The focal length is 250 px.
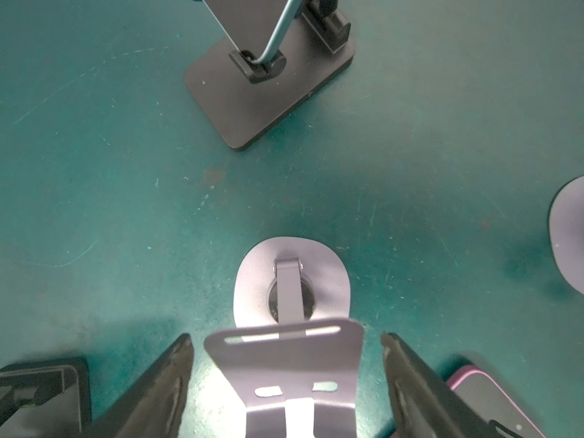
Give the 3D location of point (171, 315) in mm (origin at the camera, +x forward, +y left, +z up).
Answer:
(181, 89, -66)

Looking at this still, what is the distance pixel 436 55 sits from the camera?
0.18 metres

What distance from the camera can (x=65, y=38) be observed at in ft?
0.62

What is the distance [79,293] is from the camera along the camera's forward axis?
18.2 cm

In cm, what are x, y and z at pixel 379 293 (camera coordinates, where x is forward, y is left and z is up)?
(17.9, -6.2, -4.9)

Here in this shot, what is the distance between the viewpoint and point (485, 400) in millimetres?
169

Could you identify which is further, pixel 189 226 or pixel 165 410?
pixel 189 226

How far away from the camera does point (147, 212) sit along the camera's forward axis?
0.601 ft

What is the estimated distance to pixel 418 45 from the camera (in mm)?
184

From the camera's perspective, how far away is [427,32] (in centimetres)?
18.4

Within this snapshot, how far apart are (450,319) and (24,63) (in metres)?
0.38

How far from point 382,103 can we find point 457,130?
0.191 feet

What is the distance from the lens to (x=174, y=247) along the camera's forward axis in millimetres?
182

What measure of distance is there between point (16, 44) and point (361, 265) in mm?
321

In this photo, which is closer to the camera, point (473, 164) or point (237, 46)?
point (237, 46)

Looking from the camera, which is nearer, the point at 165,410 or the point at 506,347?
the point at 165,410

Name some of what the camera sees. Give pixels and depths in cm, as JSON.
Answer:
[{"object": "black phone stand", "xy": [266, 95], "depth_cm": 17.7}, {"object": "empty purple stand", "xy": [290, 284], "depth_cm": 15.8}, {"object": "dark phone", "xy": [254, 23], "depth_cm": 10.9}]

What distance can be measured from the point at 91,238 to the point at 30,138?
0.09 meters
